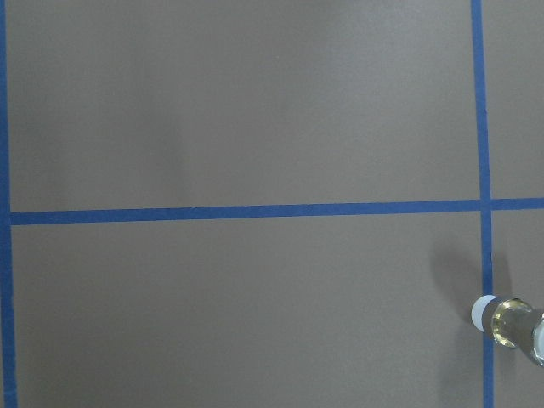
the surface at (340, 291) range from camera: 33.7 cm
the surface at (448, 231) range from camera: 34.6 cm
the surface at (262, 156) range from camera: 32.9 cm
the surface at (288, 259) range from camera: 33.2 cm
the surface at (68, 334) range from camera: 31.5 cm
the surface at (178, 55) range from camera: 32.2 cm
